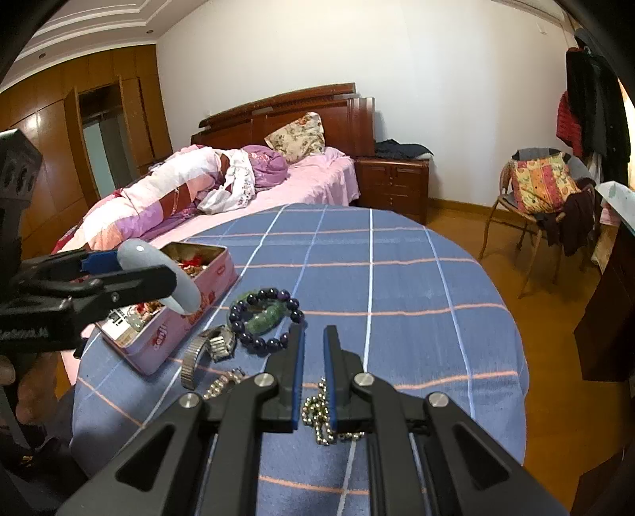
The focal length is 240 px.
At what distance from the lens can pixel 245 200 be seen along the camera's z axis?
107.0 cm

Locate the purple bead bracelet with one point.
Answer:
(273,345)

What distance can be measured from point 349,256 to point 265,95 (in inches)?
90.63

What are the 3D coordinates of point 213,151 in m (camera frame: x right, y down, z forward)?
(-0.508, -0.632, 1.103)

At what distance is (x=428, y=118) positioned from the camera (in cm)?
147.2

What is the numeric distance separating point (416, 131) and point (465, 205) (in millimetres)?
741

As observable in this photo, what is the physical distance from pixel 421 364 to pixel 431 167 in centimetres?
200.0

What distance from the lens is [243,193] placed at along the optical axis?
3.520 ft

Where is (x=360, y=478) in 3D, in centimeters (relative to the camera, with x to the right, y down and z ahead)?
(3.4, 13.8, 11.6)

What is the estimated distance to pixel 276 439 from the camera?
0.154 meters

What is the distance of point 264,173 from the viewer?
1.233 meters

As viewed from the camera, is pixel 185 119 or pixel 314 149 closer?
pixel 314 149

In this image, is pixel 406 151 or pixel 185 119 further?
pixel 185 119

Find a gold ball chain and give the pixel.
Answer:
(318,417)

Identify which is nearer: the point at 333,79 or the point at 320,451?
the point at 320,451

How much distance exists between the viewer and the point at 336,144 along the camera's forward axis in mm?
1689

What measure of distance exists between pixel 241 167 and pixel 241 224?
0.854m

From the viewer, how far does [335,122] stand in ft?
5.284

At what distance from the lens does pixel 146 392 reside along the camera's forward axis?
190 millimetres
